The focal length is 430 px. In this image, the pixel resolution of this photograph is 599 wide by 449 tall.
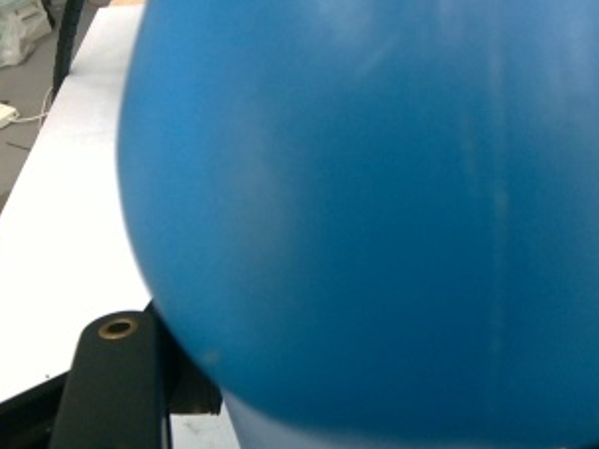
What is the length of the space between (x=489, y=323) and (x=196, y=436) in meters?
0.150

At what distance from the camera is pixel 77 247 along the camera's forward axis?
0.235 metres

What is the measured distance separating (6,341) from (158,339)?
0.164 meters

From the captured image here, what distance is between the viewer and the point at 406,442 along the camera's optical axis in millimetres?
62

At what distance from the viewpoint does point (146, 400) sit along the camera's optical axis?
62mm

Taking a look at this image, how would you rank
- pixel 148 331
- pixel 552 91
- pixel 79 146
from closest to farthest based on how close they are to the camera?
pixel 552 91, pixel 148 331, pixel 79 146

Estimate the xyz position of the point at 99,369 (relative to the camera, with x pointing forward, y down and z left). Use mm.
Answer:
(69, 23, 32)

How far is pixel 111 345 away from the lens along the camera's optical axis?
0.076 meters

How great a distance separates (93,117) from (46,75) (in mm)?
1657

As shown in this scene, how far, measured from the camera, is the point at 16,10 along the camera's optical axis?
1.736 metres

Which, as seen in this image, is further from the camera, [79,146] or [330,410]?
[79,146]

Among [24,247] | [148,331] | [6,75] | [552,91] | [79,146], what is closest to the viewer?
[552,91]

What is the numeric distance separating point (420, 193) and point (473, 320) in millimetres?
17

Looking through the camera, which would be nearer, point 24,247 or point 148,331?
point 148,331

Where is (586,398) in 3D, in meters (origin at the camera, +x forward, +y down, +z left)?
(0.056, 0.023, -0.039)

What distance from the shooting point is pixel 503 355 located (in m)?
0.053

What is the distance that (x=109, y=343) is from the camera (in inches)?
3.03

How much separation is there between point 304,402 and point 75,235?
8.64 inches

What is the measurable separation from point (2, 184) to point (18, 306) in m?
1.274

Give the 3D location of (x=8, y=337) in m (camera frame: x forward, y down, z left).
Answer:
(0.200, 0.052, 0.134)

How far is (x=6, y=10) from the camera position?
5.606ft

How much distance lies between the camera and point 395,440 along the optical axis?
0.062m
